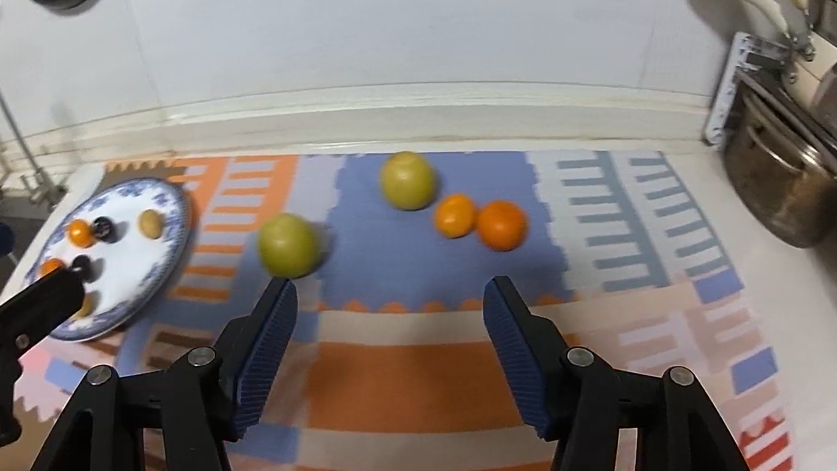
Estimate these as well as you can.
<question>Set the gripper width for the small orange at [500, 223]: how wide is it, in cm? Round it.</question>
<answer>About 4 centimeters.</answer>
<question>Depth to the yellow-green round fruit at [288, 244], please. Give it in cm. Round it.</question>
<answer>About 26 centimeters.</answer>
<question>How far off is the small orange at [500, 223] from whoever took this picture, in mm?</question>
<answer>About 270 millimeters.</answer>
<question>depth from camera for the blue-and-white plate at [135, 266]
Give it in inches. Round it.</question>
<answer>About 11 inches.</answer>
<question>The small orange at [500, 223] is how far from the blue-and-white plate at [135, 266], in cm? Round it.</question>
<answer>About 32 centimeters.</answer>
